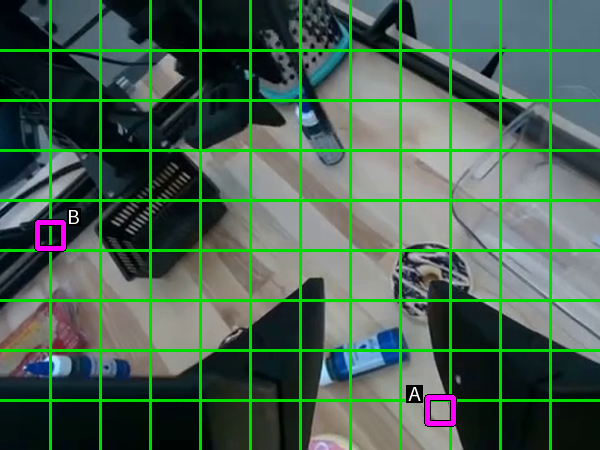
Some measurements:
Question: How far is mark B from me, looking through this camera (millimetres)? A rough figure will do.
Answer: approximately 625 millimeters

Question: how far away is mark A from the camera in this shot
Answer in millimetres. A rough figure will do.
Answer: approximately 378 millimeters

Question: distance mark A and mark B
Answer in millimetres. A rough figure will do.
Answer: approximately 578 millimeters

